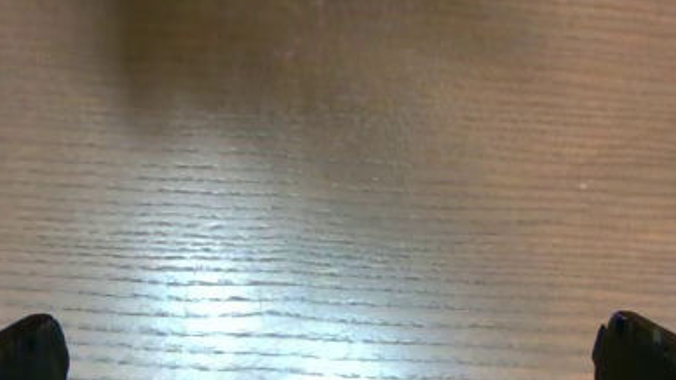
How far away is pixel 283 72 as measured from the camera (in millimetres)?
192

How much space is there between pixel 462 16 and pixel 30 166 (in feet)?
0.514

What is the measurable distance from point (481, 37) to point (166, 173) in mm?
121

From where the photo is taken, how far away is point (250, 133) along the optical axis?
19.5 cm

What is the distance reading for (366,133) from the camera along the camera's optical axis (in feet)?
0.658

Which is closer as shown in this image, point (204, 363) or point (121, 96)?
point (121, 96)

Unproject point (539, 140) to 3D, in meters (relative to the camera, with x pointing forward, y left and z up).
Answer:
(0.210, -0.075, 0.019)

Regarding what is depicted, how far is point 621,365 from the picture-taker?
9.3 cm

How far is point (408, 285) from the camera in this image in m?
0.215

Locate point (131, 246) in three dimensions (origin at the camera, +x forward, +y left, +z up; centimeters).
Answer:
(19.8, 7.2, -1.9)

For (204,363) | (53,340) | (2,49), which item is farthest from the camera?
(204,363)

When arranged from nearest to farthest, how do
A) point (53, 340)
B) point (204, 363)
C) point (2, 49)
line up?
point (53, 340), point (2, 49), point (204, 363)

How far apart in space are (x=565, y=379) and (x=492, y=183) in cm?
8.7

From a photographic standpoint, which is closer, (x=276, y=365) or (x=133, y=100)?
(x=133, y=100)

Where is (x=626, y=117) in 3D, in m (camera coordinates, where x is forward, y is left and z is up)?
(0.212, -0.109, 0.027)

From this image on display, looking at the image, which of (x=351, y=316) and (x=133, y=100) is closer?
(x=133, y=100)

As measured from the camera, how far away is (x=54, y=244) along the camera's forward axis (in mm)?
195

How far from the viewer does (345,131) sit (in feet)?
0.654

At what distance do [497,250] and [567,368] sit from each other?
0.059 metres

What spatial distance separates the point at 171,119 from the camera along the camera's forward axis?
0.191 meters

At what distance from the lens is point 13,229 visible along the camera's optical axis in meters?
0.192

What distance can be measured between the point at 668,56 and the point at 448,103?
3.42 inches
